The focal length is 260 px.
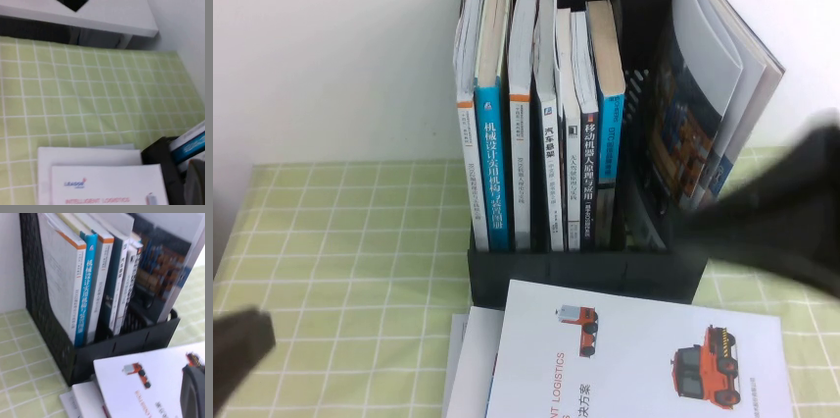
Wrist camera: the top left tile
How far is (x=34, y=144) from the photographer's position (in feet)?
1.626

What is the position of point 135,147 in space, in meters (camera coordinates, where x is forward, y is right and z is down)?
(0.578, 0.074, 0.102)

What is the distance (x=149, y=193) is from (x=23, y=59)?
395 mm

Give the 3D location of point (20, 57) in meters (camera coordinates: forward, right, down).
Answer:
(0.587, -0.186, -0.102)

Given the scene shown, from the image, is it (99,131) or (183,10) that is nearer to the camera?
(99,131)

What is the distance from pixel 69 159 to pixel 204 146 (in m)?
0.249

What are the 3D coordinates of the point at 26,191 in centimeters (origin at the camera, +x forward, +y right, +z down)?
(44.7, -13.2, 15.3)

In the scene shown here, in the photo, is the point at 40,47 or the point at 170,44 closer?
the point at 40,47

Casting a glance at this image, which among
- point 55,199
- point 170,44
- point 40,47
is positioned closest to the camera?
point 55,199

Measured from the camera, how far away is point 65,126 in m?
0.540

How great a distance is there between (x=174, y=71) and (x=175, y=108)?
13.7cm

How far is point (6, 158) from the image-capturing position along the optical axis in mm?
464

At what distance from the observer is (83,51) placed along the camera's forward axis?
0.671m

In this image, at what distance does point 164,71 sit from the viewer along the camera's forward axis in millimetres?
751

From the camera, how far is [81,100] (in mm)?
588

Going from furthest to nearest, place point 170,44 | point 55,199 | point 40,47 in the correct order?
point 170,44
point 40,47
point 55,199

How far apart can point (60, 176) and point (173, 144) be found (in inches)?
9.18

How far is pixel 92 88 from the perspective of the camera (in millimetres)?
619

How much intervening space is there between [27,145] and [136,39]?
25.74 inches

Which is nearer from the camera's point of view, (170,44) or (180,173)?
(180,173)

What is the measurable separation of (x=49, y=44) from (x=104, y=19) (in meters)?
0.226

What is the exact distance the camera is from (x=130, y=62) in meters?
0.720

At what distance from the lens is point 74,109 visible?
0.569 meters
